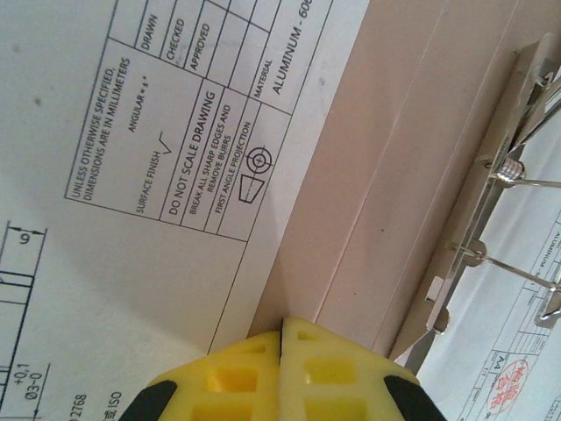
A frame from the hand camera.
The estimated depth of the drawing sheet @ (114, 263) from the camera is 7.1 cm.
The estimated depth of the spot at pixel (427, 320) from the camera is 10.3 cm.
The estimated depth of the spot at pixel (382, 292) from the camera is 10.0 cm.
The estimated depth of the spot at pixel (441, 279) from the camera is 10.3 cm.
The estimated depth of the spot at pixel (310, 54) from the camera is 7.3 cm.
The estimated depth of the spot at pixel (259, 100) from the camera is 7.2 cm.
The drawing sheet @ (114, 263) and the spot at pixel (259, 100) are 4.5 cm apart.
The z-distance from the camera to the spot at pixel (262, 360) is 6.9 cm.
